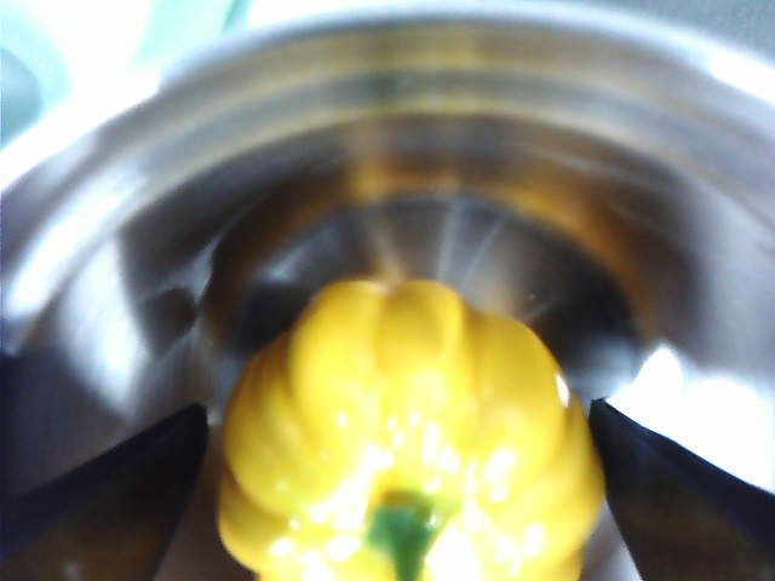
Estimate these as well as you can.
If I want the fingers aimed exactly at the yellow pumpkin @ column 412, row 410, how do I shift them without going forward?
right: 0.1 cm, then up: 2.1 cm
